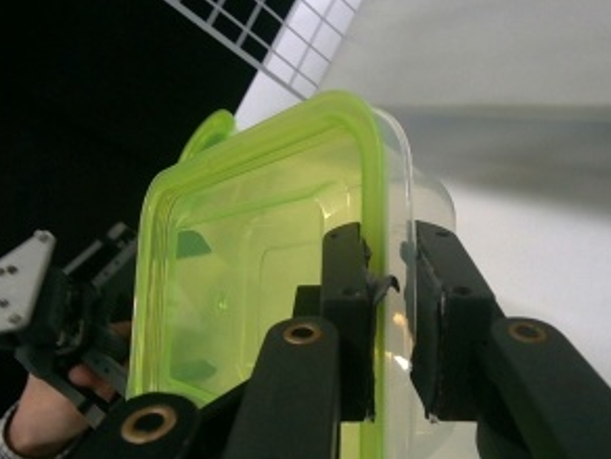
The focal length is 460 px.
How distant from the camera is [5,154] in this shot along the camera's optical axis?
105.0 centimetres

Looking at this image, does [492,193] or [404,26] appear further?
[404,26]

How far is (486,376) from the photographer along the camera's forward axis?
0.231ft

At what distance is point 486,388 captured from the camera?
7.1cm

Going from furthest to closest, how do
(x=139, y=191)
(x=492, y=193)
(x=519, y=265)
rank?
(x=139, y=191)
(x=492, y=193)
(x=519, y=265)

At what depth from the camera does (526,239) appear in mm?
194

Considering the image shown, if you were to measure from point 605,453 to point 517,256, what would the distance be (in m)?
0.161

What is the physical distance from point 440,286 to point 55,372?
0.292m

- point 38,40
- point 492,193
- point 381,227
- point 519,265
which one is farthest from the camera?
point 38,40

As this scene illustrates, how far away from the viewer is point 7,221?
1.087 meters

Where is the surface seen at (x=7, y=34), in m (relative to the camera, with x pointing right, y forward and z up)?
(-0.607, 0.988, 0.399)

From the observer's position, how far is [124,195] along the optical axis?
1201 millimetres

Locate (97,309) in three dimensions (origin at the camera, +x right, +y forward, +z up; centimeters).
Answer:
(-14.2, 32.4, -5.5)

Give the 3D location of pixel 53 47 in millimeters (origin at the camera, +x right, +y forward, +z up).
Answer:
(-543, 1035, 394)

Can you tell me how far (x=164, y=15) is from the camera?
3.689ft

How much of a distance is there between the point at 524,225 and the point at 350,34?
9.51 inches

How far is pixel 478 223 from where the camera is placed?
0.713 feet

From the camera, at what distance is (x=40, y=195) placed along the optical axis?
1.107 meters

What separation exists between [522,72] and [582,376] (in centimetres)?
19.5

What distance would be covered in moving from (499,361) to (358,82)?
0.962ft

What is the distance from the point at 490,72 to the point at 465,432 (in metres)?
0.176

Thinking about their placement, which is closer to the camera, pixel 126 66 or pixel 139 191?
pixel 126 66

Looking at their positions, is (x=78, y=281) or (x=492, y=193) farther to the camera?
(x=78, y=281)
